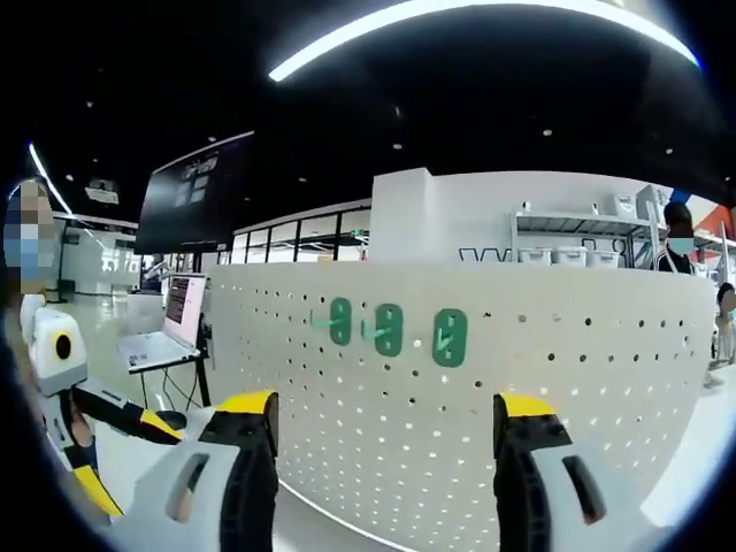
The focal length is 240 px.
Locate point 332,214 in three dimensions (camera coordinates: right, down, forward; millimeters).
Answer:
(-852, -1200, 4120)

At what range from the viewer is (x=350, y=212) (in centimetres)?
393.4

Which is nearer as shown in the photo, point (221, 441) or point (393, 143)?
point (221, 441)

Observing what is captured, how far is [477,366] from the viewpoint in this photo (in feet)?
0.528

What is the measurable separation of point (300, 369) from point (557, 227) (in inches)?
97.91

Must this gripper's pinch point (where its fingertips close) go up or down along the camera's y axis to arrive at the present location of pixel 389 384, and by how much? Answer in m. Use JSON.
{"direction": "down", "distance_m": 0.032}

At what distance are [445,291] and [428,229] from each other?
103.60 inches

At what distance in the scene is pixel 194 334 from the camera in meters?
0.567

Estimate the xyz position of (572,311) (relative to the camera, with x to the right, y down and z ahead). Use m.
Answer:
(0.131, 0.020, 0.129)

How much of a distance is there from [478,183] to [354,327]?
283.1 centimetres

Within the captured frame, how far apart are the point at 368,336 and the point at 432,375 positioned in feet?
0.213

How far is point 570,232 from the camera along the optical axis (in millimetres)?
1908

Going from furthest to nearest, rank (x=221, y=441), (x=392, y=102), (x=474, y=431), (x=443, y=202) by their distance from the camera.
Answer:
(x=443, y=202)
(x=392, y=102)
(x=474, y=431)
(x=221, y=441)

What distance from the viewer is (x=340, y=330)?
0.223 metres

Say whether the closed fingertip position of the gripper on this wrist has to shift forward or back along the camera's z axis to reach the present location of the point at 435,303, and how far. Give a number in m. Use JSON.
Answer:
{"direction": "forward", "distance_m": 0.052}

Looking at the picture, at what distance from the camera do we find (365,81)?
1.613 metres

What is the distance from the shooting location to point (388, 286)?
0.201 m

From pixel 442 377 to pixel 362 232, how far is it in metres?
3.708

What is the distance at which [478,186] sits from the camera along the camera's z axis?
8.207 ft

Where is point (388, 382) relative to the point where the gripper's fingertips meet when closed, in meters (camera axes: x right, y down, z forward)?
(-0.005, 0.030, 0.069)

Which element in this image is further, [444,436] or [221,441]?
[444,436]

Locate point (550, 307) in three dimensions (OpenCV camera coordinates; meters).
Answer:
(0.116, 0.017, 0.137)

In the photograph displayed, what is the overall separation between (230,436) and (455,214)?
286.4 cm

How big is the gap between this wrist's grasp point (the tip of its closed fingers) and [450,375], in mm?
62

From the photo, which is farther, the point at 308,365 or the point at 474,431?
the point at 308,365

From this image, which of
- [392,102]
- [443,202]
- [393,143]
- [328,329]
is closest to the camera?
[328,329]

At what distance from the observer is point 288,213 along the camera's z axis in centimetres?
448.6
